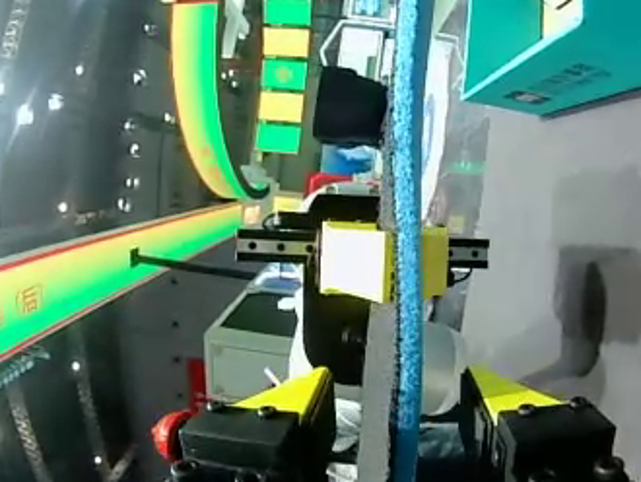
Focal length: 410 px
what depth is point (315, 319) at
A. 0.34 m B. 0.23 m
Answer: B
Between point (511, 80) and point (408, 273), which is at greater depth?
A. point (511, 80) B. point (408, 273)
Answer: A
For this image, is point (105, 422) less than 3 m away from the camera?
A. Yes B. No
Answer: B
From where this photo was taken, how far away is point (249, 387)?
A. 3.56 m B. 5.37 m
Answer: B
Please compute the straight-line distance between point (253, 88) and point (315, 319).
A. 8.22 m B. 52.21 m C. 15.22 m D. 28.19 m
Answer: A
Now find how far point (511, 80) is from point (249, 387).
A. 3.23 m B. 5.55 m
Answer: B
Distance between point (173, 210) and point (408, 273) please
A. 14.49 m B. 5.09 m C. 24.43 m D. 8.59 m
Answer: D
